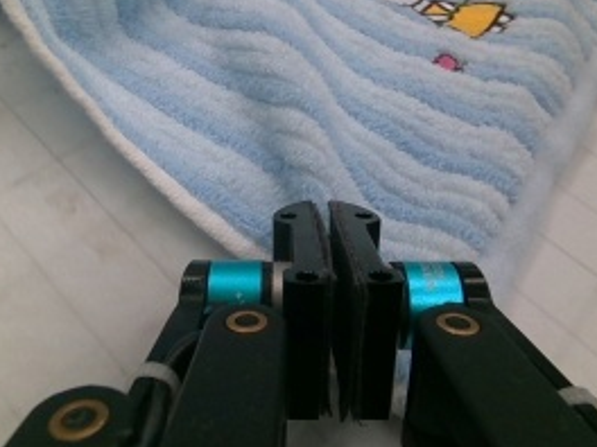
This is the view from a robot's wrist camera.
| camera-to-spot at pixel column 111, row 310 distance | 10cm |
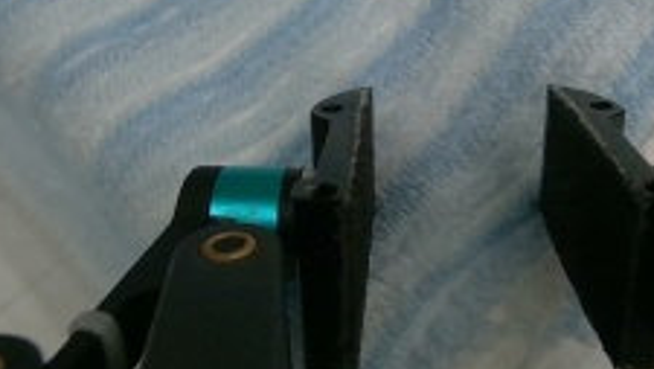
| camera-to-spot at pixel column 199, row 196 distance | 8cm |
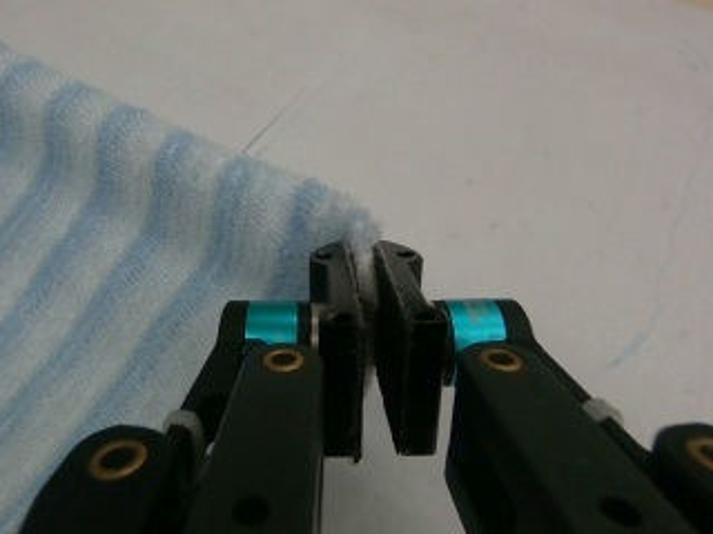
| camera-to-spot at pixel column 462, row 230 distance | 15cm |
